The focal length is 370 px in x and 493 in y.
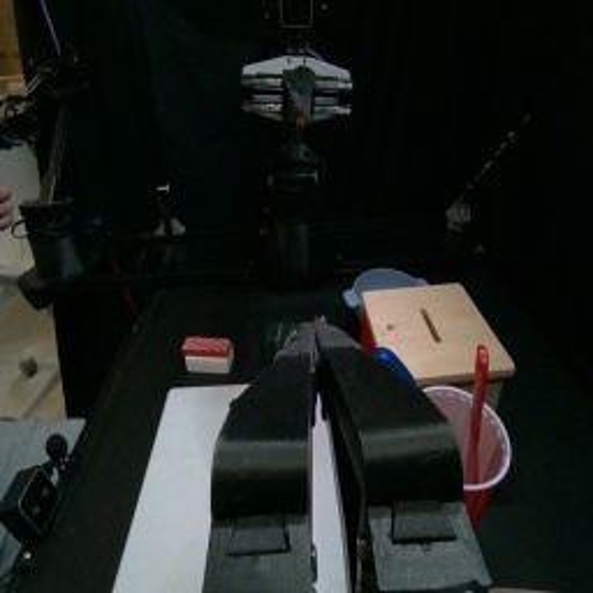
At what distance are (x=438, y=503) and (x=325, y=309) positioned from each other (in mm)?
624

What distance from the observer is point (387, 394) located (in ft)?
0.290

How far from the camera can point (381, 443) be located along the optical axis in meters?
0.074

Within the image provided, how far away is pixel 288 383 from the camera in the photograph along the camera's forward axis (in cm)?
9.5

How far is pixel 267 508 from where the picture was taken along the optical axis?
71 mm

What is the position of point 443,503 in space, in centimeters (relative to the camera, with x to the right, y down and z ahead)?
(2.9, 3.1, 7.2)

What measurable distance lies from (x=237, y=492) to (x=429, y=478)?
1.49 inches

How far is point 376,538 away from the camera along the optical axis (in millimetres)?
70

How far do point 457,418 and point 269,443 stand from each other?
34.4 cm

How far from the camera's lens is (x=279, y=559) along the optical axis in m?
0.067

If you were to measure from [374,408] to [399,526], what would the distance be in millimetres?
20

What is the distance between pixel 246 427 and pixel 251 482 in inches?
0.40

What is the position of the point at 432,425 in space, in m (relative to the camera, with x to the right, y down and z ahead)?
(0.028, 0.021, 0.077)

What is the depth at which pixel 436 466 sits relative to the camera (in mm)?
72

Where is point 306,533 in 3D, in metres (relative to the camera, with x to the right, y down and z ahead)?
(0.002, 0.035, 0.070)

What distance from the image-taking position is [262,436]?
76mm

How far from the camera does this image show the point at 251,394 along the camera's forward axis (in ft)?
0.296
